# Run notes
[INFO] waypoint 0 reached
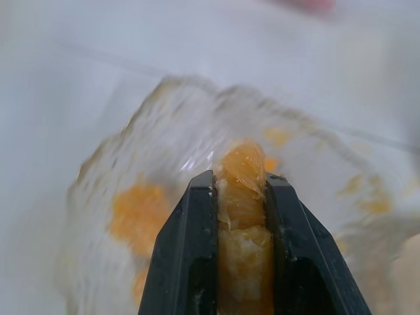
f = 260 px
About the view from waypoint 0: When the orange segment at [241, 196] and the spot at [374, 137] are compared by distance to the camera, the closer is the orange segment at [241, 196].
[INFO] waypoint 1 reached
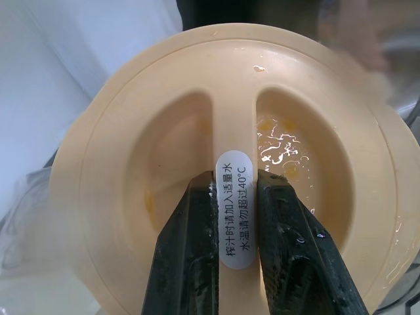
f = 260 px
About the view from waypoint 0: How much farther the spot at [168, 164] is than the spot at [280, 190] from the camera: 13 centimetres.
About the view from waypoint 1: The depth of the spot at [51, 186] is 10 centimetres.
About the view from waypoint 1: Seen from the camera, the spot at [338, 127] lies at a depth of 10 centimetres.
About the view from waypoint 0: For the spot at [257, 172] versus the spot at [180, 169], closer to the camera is the spot at [257, 172].
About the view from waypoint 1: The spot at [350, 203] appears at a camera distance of 10 centimetres.
